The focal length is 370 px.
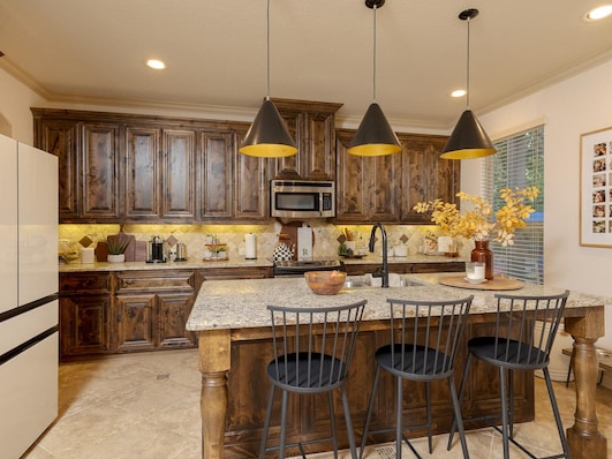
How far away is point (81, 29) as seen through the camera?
276 centimetres

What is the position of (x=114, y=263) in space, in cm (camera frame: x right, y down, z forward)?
(-213, 38, 419)

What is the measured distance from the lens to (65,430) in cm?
254

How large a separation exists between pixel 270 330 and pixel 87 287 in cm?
289

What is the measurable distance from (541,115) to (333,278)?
10.2 ft

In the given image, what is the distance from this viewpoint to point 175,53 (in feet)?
10.2

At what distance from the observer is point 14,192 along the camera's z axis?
2.10 metres

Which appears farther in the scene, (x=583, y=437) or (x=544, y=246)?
(x=544, y=246)

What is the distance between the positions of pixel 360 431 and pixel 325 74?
299cm

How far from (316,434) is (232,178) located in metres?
2.97

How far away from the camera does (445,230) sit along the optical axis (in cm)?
257

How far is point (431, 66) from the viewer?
332 cm

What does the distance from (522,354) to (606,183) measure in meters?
2.04

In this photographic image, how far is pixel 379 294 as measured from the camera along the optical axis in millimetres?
2180

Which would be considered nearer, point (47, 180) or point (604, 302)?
point (604, 302)

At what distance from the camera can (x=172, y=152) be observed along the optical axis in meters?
4.26

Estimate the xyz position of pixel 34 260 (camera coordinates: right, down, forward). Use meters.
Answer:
(-1.65, 0.19, 2.30)

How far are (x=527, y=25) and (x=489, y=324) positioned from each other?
2.14 m

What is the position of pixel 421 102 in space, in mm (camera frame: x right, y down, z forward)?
(1357, -1494, 4279)

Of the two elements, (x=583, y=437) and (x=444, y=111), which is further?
(x=444, y=111)

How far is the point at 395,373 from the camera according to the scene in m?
1.76

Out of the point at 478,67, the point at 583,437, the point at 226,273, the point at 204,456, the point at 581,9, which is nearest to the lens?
the point at 204,456

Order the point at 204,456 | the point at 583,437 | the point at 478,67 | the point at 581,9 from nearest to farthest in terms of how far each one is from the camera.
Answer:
1. the point at 204,456
2. the point at 583,437
3. the point at 581,9
4. the point at 478,67
